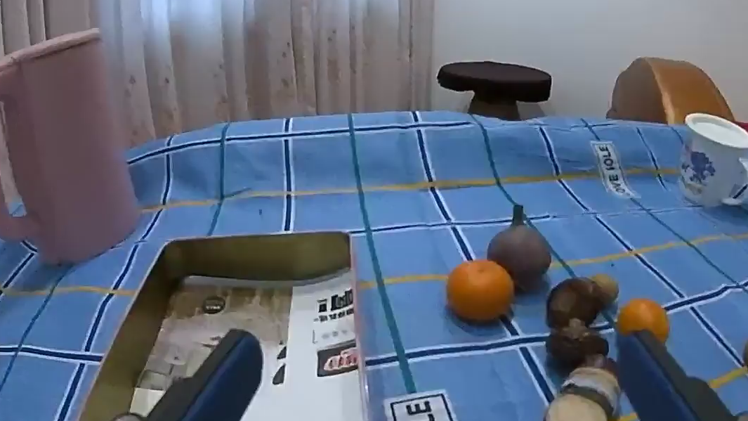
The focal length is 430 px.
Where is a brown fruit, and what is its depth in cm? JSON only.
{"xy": [518, 249], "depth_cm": 31.0}
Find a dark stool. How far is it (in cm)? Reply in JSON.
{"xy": [494, 83], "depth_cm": 206.1}
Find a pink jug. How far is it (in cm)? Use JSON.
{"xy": [81, 204], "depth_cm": 30.8}
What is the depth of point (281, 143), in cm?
46.7
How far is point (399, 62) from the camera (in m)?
2.229
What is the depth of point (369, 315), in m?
0.293
